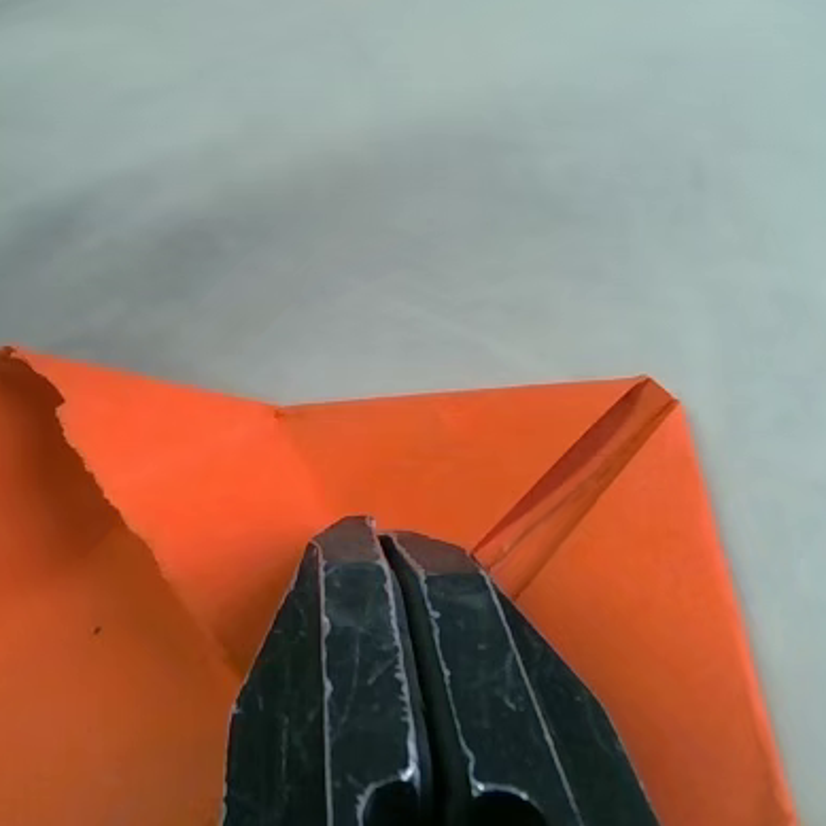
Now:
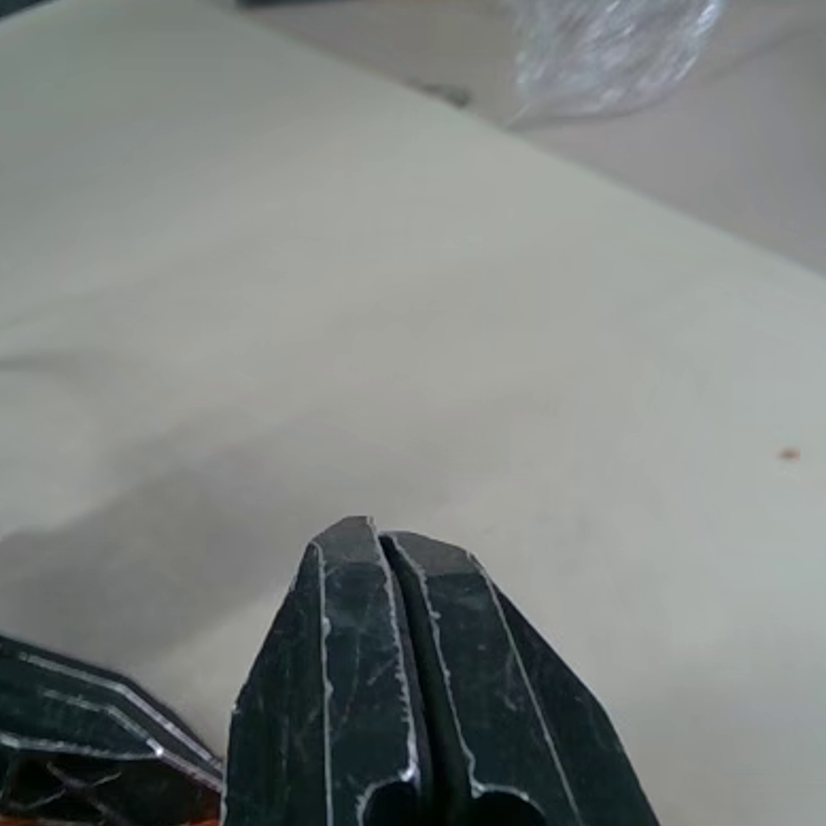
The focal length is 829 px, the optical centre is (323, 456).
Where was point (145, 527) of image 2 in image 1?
[138, 170]
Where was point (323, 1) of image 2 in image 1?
out of view
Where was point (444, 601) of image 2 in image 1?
on the gripper
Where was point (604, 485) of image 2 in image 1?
[744, 130]
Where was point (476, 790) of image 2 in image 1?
on the gripper
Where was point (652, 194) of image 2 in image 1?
out of view
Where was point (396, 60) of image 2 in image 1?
out of view
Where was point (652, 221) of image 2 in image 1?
out of view
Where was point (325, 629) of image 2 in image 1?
on the gripper
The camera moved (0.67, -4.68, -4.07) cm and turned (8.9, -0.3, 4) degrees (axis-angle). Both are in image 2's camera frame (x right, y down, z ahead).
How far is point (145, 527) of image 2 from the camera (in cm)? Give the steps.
Match in image 1: (138, 170)
Lens distortion: small
Corrected for the turn = (138, 170) rotated by (-8.9, 0.3, -4) degrees = (135, 321)
Shift in y = 321 − 527 = -206 px
Pixels from centre = 321 − 456 = -135 px
Depth = (focal length × move down − pixels from centre × move ahead) / shift = (829 × (-4.68) − (-135) × (-4.07)) / (-206) = (-3879.72 − 549.45) / (-206) = -4429.17 / (-206) = 21.5 cm
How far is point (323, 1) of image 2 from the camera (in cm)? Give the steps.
Match in image 1: out of view, so can't triangulate
Depth ≈ 44.8 cm
